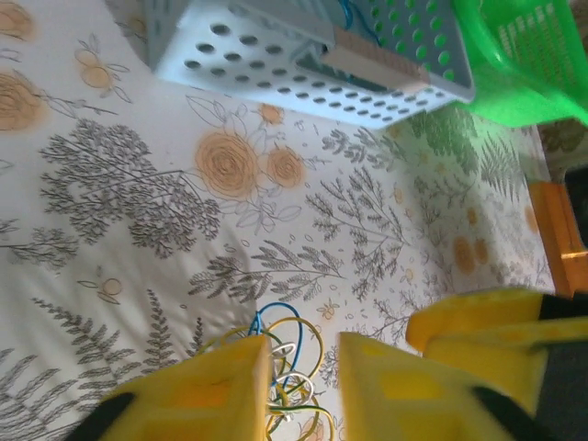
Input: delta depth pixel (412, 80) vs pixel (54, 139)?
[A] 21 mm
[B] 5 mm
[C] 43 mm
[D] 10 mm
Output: [C]
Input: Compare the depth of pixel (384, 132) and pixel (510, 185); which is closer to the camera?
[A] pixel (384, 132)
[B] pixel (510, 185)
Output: [A]
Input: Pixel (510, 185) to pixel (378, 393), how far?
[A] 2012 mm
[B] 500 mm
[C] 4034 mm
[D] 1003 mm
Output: [B]
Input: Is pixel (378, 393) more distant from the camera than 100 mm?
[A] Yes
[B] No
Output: [B]
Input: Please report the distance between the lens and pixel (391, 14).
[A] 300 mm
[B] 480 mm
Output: [A]
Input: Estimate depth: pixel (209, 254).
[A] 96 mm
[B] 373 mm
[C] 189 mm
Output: [C]
